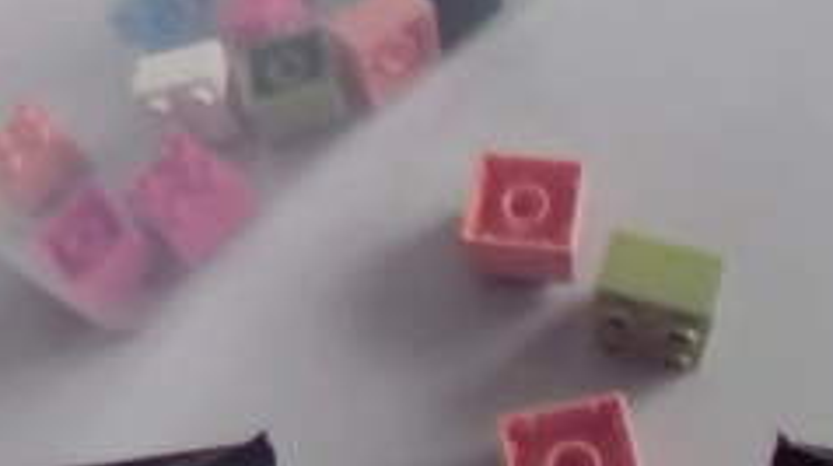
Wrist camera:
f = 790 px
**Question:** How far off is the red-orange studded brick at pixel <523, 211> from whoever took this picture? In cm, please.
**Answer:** About 23.4 cm.

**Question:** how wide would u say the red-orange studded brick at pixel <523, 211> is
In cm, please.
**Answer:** Looks like 3.2 cm.

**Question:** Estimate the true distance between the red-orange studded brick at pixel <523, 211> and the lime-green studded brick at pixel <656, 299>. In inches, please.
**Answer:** Looks like 2.2 in.

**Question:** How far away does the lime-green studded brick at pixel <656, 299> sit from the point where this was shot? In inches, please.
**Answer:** Roughly 7.8 in.

